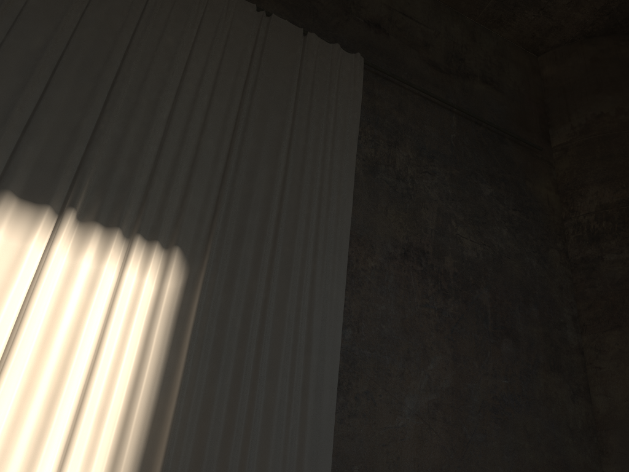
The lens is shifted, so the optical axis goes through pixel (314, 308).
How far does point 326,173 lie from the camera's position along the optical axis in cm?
679

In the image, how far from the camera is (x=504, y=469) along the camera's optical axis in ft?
20.7

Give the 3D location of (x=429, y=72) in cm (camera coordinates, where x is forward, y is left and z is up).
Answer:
(904, -193, 396)

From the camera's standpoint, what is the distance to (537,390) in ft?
23.2

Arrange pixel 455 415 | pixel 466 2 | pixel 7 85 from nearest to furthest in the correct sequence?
pixel 7 85 < pixel 455 415 < pixel 466 2

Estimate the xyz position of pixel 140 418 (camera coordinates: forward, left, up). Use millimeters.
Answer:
(4624, 1492, -940)

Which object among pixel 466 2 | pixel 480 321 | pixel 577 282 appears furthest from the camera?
pixel 466 2

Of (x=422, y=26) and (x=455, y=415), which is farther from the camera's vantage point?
(x=422, y=26)

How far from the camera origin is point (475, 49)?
9.99 metres

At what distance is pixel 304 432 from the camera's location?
5222mm

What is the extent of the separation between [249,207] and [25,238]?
228 cm

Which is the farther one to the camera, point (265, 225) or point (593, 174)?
point (593, 174)

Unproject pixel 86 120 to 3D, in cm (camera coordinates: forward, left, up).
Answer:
(561, 237, 196)

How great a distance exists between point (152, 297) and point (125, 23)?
3.54m

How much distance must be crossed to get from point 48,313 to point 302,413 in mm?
2493

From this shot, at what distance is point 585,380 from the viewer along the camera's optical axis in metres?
7.55

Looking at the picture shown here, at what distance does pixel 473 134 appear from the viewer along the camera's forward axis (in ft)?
29.0

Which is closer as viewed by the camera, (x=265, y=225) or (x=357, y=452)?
(x=357, y=452)

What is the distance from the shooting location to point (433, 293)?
6978 mm

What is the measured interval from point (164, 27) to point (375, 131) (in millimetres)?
3097

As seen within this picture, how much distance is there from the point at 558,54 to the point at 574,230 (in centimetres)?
425

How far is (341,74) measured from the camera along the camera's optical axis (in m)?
7.75

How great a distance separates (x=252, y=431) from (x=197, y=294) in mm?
1447
